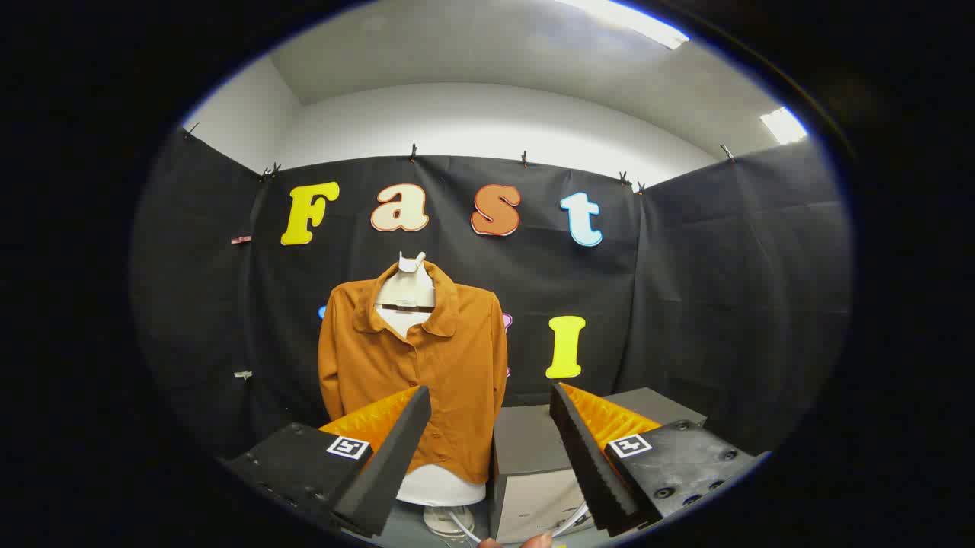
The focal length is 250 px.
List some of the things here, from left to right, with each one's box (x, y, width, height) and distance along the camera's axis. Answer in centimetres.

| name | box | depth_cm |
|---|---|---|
| black curtain | [250, 157, 390, 279] | 99.2 |
| yellow letter | [281, 182, 59, 63] | 79.3 |
| orange button-up shirt | [318, 261, 189, 222] | 50.1 |
| yellow letter | [370, 183, 59, 48] | 89.6 |
| yellow letter | [545, 316, 41, 62] | 99.4 |

